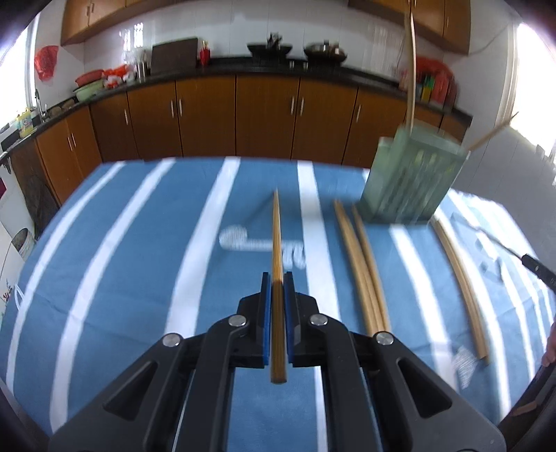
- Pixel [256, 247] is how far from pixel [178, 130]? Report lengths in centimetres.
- 129.0 cm
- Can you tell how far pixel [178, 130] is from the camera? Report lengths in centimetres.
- 116.9 cm
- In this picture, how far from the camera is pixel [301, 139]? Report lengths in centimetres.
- 129.7 cm
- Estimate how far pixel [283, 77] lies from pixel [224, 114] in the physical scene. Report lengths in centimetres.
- 41.9 cm
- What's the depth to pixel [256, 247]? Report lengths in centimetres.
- 23.2 cm
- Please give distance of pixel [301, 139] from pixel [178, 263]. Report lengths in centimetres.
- 127.4 cm
